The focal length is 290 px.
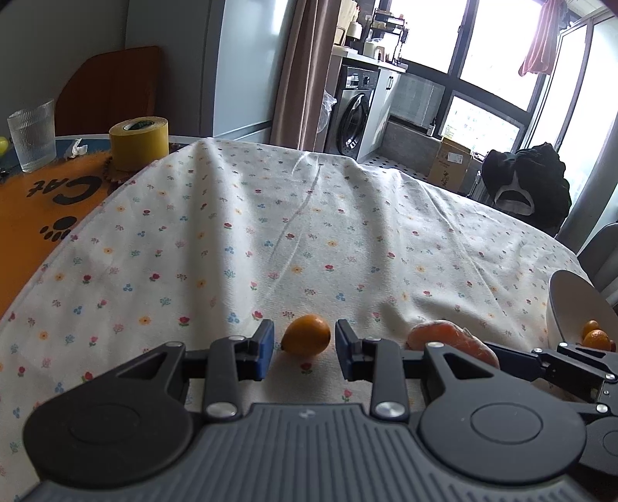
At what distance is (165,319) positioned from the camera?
0.163 m

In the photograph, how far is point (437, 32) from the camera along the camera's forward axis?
5.887 ft

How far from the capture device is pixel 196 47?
622mm

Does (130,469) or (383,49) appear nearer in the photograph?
(130,469)

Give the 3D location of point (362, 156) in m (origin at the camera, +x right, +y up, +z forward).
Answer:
(0.466, 0.833, 2.230)

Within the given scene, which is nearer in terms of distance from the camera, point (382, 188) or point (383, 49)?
point (382, 188)

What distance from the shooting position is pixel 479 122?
2.081 m

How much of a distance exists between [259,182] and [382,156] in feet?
8.349

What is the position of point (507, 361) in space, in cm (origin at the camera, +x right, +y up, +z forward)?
(12.7, -6.6, 14.0)

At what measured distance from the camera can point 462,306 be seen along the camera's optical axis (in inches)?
8.64

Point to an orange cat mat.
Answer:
[35,209]

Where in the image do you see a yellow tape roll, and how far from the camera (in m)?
(139,143), 0.282 m

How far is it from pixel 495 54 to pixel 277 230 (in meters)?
2.766

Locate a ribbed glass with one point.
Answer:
(33, 135)

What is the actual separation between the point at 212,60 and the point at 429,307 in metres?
0.813

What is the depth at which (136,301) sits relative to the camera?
16.7 centimetres

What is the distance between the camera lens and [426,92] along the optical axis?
7.151 ft

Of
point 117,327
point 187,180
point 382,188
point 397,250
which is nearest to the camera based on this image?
point 117,327

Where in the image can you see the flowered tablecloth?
[309,232]

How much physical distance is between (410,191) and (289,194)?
0.176 meters

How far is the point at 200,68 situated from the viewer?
0.657 m

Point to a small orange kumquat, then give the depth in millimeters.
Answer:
(306,340), 157 millimeters
